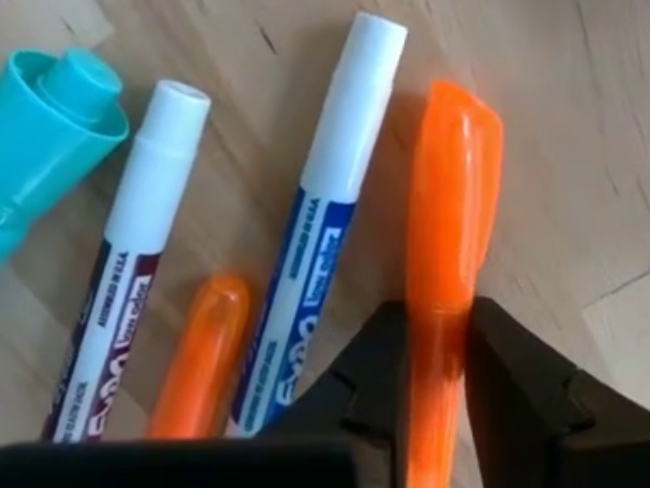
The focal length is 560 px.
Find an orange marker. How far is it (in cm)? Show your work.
Pixel: (212, 343)
Edge pixels: (178, 351), (233, 370)
Apparent size = √((233 − 178)² + (370 − 351)²) = 58 px
Physical size ≈ 1.1 cm
Depth = focal length × physical size ÷ apparent size = 560 × 1.1 ÷ 58 = 10.6 cm
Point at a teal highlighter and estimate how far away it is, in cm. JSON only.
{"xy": [45, 128], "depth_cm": 7.8}
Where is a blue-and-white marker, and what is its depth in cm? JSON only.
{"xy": [355, 103], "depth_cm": 8.6}
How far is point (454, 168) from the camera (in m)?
0.09
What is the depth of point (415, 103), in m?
0.09
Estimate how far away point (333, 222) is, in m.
0.09
